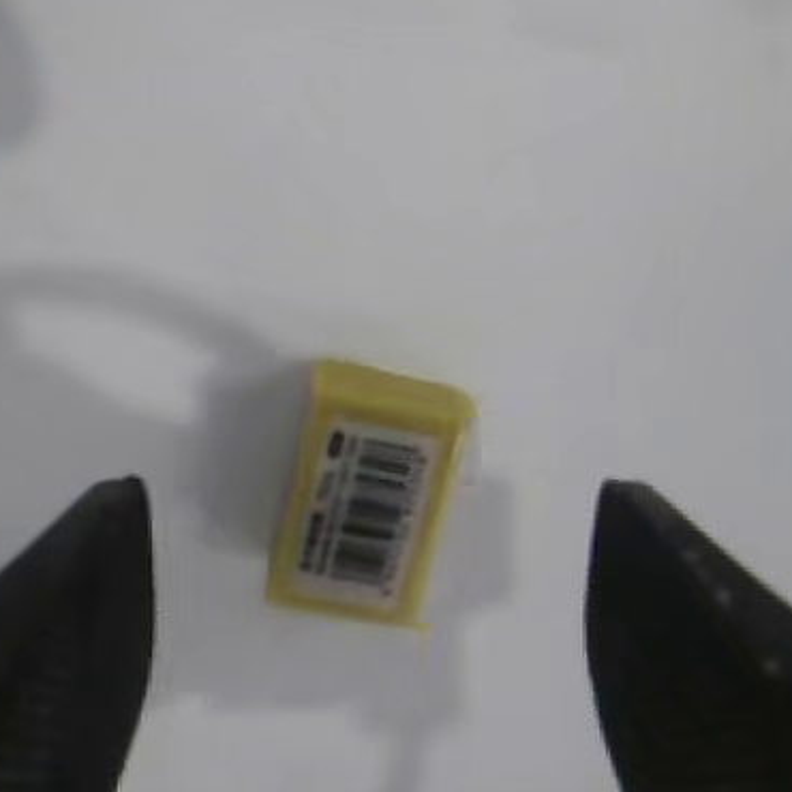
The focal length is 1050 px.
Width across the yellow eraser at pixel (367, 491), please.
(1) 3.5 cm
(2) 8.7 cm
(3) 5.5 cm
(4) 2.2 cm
4
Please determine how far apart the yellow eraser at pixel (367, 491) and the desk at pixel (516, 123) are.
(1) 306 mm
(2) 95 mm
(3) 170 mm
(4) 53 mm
4
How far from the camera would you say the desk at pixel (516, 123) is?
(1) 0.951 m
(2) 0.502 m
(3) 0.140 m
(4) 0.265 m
3
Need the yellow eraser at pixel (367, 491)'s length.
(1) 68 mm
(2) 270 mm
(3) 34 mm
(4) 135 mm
3
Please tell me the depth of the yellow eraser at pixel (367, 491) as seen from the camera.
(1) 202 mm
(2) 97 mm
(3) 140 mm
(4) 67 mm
3
